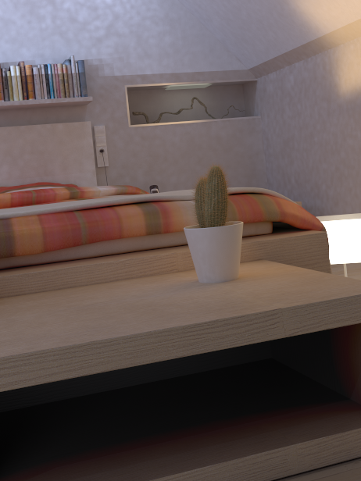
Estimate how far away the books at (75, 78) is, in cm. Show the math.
Edges: (71, 55), (83, 96)
Physical span ≈ 29.2 cm
Span in the image = sqrt((83 - 71)^2 + (96 - 55)^2) = 43 px
Focal length ≈ 690 px
Distance from the camera = focal length * physical span / span in the image = 690 * 29.2 / 43 = 468.6 cm
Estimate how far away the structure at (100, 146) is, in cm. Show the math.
Edges: (99, 125), (102, 167)
Physical span ≈ 29.2 cm
Span in the image = sqrt((102 - 99)^2 + (167 - 125)^2) = 42 px
Distance from the camera = focal length * physical span / span in the image = 690 * 29.2 / 42 = 479.7 cm
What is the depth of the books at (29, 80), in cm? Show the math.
Edges: (24, 61), (29, 99)
Physical span ≈ 25.3 cm
Span in the image = sqrt((29 - 24)^2 + (99 - 61)^2) = 38 px
Distance from the camera = focal length * physical span / span in the image = 690 * 25.3 / 38 = 459.4 cm
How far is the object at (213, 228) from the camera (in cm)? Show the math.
Edges: (200, 178), (229, 281)
Physical span ≈ 25.5 cm
Span in the image = sqrt((229 - 200)^2 + (281 - 178)^2) = 107 px
Distance from the camera = focal length * physical span / span in the image = 690 * 25.5 / 107 = 164.4 cm
